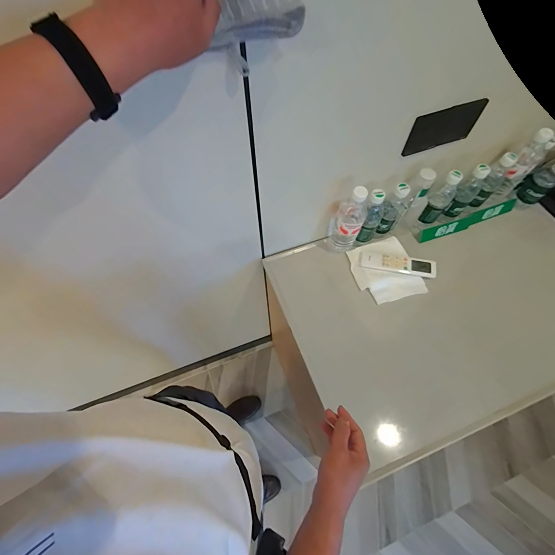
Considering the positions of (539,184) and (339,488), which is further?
(539,184)

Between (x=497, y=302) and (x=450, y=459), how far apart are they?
2.716 ft

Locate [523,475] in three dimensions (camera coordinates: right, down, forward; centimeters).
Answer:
(96.0, 77.5, 113.8)

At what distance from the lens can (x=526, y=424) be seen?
4.004ft

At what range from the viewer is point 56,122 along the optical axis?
0.26 meters

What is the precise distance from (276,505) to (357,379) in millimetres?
641

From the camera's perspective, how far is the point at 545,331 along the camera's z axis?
731 millimetres

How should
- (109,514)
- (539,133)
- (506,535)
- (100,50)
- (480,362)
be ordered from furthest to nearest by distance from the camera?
(506,535) > (480,362) > (539,133) > (100,50) > (109,514)

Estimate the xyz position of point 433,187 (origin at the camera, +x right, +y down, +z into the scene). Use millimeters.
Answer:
(415, -239, 774)

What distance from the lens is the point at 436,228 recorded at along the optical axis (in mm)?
799

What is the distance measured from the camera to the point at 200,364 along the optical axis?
4.385 feet

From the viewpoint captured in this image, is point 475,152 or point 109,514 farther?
point 475,152

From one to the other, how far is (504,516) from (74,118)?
166.0 cm

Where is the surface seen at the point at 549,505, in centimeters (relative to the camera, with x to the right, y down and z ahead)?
(99.8, 83.6, 106.9)

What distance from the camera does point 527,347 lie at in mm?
735

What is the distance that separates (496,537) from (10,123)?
1.66 meters

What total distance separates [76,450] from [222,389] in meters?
1.18

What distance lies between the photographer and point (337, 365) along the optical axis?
3.214ft

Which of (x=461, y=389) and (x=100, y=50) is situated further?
(x=461, y=389)

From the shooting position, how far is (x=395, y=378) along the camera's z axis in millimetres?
874

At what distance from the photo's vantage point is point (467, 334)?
0.84 meters

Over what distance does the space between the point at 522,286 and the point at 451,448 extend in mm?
864

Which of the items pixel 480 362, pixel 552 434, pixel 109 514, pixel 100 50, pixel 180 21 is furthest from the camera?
pixel 552 434
